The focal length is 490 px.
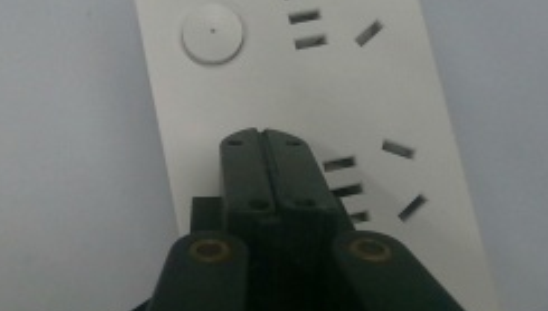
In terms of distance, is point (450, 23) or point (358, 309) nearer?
point (358, 309)

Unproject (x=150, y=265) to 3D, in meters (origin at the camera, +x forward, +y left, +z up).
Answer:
(0.136, 0.035, -0.031)

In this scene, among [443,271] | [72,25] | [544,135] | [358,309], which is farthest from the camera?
[544,135]

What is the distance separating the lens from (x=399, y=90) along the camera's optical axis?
117 millimetres

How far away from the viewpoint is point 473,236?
117 millimetres

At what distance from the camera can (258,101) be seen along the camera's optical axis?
111 mm

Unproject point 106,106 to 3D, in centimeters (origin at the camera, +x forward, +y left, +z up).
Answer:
(13.7, 4.9, 1.4)

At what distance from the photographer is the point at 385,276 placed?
6.7cm

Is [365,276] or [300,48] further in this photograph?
[300,48]

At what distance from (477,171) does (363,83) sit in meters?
0.059

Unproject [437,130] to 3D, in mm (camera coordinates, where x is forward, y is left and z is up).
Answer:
(117, -37, 6)

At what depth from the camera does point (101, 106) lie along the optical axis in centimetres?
13.7

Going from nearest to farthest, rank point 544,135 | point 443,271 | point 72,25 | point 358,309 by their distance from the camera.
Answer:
point 358,309, point 443,271, point 72,25, point 544,135

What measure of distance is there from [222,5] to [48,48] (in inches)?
2.35

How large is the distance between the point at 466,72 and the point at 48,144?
0.127 m

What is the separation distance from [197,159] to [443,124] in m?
0.057

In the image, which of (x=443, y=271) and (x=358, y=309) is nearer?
(x=358, y=309)

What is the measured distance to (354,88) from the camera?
0.376ft

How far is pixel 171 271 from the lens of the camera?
65mm

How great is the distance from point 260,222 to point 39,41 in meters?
0.102

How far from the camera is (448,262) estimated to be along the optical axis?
11.0cm

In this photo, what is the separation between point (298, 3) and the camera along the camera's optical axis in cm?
11.4
